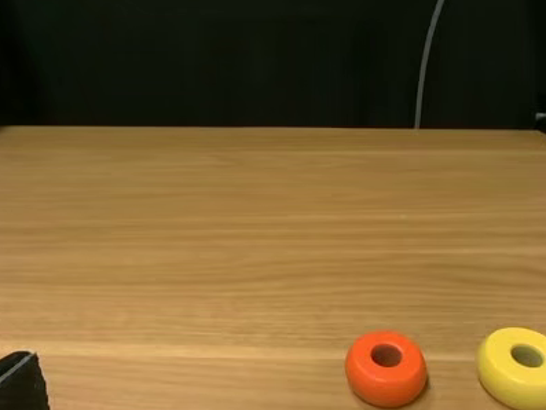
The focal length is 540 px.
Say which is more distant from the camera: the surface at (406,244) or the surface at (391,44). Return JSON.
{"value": "surface at (391,44)"}
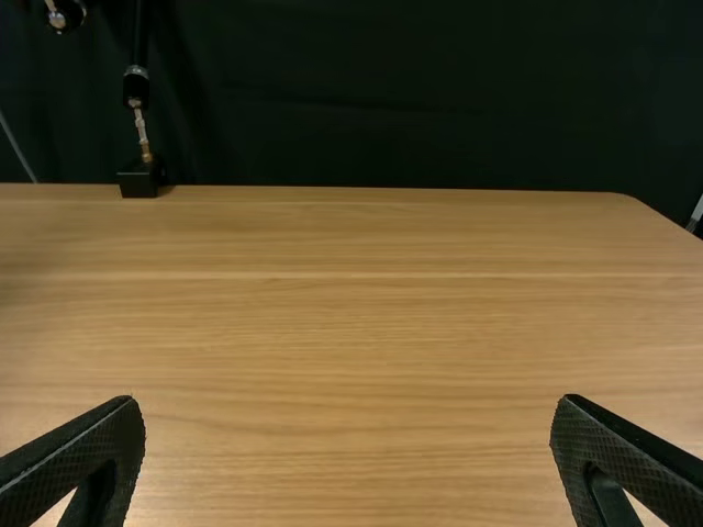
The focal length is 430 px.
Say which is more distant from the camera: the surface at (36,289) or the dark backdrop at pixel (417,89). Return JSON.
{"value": "dark backdrop at pixel (417,89)"}
